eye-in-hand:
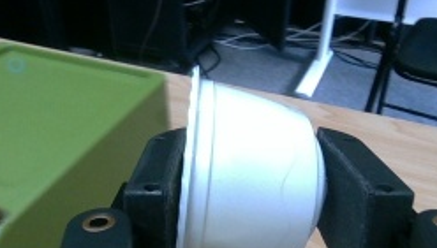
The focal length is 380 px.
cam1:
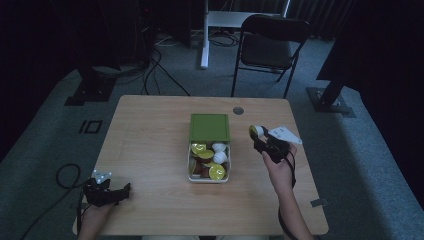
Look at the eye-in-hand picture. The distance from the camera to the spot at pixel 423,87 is 1716 mm.
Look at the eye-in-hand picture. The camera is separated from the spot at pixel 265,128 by 86 mm.
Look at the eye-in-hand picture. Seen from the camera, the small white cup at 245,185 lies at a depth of 79 mm.
